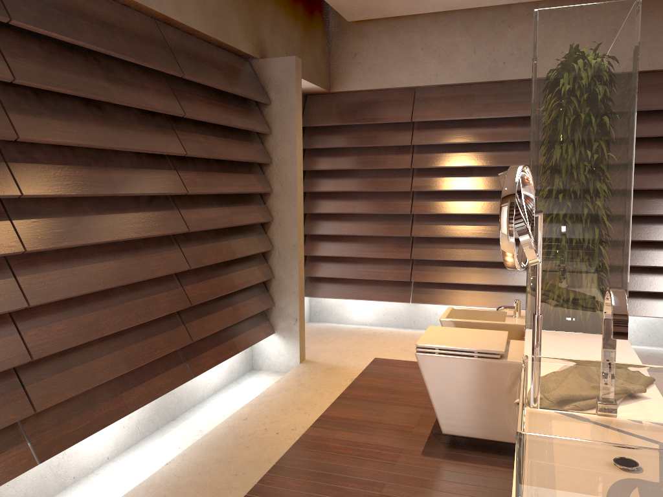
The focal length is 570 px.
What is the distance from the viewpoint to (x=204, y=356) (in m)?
3.10

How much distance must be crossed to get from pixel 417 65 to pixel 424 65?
0.18ft

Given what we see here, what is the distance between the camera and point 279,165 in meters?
3.74

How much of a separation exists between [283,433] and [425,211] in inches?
99.6

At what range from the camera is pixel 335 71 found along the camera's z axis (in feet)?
16.3

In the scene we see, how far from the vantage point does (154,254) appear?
2.69m

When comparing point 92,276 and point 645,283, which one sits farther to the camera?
point 645,283

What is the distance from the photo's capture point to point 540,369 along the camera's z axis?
3.88 feet

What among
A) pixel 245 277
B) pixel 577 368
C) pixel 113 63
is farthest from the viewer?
pixel 245 277

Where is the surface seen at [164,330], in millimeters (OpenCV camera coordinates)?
(-811, 397, 2781)

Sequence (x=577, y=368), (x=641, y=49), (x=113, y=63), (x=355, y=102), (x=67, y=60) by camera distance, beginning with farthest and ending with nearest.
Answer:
(x=355, y=102), (x=641, y=49), (x=113, y=63), (x=67, y=60), (x=577, y=368)

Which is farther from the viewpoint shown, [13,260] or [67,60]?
[67,60]

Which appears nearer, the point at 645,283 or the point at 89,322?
the point at 89,322

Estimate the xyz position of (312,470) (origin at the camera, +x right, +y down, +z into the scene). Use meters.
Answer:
(-0.08, 0.92, 2.37)

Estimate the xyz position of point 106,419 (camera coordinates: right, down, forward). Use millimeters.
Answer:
(-925, 702, 2361)

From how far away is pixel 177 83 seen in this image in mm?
2910

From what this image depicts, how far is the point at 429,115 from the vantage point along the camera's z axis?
4.66 m

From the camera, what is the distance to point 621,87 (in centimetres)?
204

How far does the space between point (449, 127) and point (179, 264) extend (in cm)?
274

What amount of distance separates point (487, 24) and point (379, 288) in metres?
2.31

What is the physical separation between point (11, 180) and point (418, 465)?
1894 millimetres

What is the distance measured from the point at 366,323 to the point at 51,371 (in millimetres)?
3348

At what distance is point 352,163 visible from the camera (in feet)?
16.2
